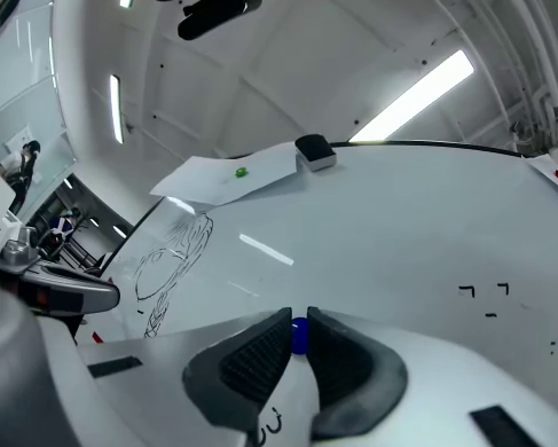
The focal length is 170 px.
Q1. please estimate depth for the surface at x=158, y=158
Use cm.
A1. 293.7

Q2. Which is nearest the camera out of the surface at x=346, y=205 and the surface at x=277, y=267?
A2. surface at x=277, y=267

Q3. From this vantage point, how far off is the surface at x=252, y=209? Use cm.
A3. 27.5

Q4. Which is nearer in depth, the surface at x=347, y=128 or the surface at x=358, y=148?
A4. surface at x=358, y=148

